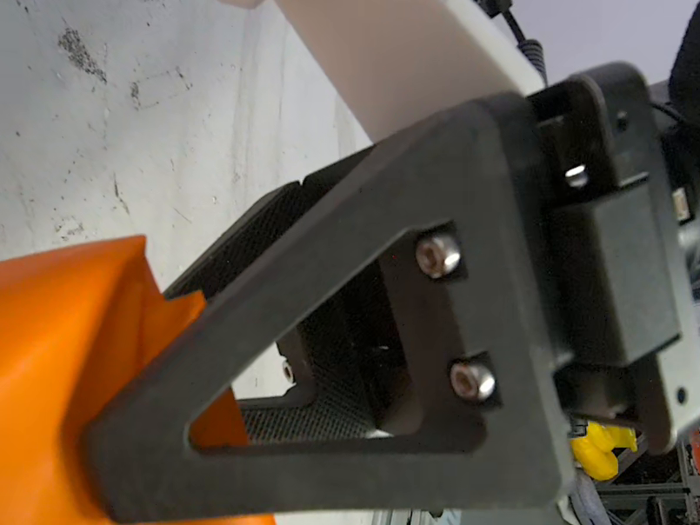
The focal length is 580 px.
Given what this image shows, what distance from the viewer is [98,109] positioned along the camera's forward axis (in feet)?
0.902

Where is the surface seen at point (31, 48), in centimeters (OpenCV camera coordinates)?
(-13.9, -8.7, 24.9)

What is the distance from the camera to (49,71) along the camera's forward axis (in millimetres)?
254

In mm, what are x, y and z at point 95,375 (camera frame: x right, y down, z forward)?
(-41, 17, 88)

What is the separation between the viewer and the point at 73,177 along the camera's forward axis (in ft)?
0.829

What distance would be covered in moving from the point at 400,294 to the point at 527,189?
0.027m

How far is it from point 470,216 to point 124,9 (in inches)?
10.88

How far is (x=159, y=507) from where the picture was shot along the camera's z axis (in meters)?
0.086

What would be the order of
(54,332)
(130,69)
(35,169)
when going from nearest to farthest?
(54,332), (35,169), (130,69)

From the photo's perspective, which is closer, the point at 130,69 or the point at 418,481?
the point at 418,481

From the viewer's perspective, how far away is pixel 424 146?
0.095m

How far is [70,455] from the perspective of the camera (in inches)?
3.25

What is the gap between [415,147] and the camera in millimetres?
95

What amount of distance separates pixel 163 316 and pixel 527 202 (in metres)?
0.064

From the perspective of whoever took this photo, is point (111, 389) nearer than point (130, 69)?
Yes

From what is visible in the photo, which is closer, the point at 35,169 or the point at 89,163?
the point at 35,169

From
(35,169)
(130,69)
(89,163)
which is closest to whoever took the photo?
(35,169)

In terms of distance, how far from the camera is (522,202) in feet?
0.326

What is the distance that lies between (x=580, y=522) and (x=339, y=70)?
910 mm

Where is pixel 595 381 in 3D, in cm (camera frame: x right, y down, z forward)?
(4.4, 2.1, 11.1)

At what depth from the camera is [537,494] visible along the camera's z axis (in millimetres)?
102

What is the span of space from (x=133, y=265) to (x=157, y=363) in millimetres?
18
